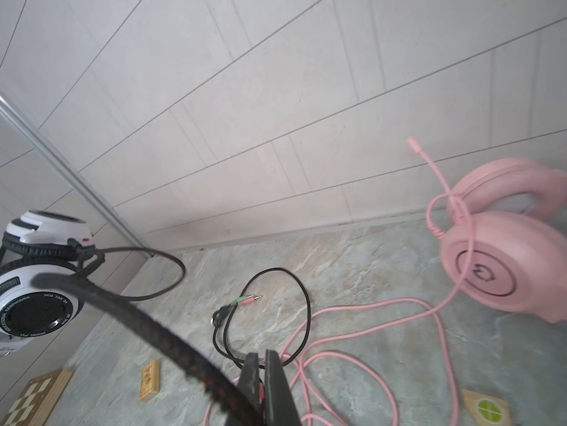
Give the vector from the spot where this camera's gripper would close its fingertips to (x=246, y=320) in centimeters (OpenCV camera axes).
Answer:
(-5.8, 12.5, 32.3)

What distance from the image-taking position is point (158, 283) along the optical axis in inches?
25.35

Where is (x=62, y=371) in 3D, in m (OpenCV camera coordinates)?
(-0.516, 0.344, 0.488)

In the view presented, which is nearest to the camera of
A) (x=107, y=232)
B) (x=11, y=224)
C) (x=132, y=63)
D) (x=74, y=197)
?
(x=11, y=224)

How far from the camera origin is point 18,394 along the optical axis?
505mm

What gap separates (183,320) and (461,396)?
463 mm

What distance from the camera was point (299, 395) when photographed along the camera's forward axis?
292mm

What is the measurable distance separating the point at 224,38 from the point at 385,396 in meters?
0.494

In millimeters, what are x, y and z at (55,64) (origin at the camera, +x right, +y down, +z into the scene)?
(-485, -296, 484)

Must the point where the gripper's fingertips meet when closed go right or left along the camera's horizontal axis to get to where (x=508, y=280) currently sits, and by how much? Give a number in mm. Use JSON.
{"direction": "right", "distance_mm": 223}

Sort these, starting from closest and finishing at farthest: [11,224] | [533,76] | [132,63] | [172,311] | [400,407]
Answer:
1. [400,407]
2. [11,224]
3. [533,76]
4. [132,63]
5. [172,311]

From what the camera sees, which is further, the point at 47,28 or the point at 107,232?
the point at 107,232

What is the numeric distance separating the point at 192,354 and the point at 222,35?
1.412ft

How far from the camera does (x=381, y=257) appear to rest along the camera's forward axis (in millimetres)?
400

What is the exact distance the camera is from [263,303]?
1.406ft

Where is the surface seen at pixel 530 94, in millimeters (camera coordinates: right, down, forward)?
(298, -134, 333)

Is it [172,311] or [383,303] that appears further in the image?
[172,311]

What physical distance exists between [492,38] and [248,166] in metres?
0.384

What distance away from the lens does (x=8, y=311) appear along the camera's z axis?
23.6 cm

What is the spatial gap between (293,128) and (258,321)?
0.322 metres

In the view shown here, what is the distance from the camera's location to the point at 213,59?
1.306 ft

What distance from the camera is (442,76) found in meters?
0.343

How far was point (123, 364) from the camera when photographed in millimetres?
462

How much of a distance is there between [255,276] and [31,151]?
2.391 ft

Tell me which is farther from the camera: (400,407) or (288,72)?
(288,72)

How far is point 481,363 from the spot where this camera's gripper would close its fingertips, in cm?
27.9

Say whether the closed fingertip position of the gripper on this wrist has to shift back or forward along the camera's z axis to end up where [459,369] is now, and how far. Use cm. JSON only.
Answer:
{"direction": "forward", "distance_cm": 16.6}
